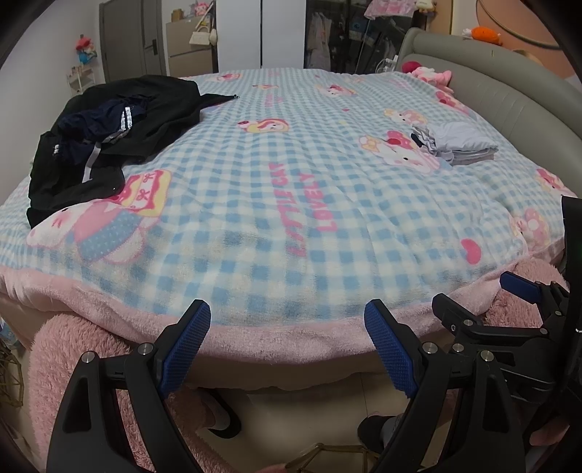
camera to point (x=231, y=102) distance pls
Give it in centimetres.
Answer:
63.9cm.
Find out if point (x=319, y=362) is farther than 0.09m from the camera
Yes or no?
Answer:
Yes.
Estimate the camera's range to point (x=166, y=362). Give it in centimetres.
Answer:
6.1cm.
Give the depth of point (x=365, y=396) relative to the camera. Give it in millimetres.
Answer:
514mm.
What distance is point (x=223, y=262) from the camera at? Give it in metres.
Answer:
0.206m.
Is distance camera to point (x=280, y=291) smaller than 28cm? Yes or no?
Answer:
Yes.
